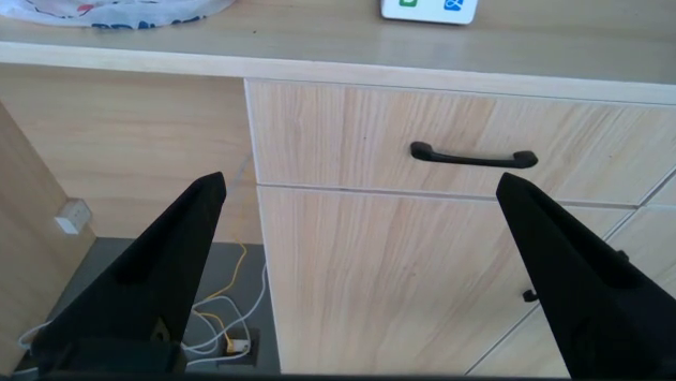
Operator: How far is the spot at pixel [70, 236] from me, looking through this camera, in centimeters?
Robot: About 116.3 cm.
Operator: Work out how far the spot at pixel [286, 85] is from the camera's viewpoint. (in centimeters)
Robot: About 32.0 cm.
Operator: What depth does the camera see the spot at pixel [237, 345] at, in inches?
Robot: About 42.0 in.
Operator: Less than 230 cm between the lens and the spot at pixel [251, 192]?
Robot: Yep.
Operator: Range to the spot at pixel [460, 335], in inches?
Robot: About 27.0 in.
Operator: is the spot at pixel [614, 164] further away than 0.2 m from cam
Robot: Yep.
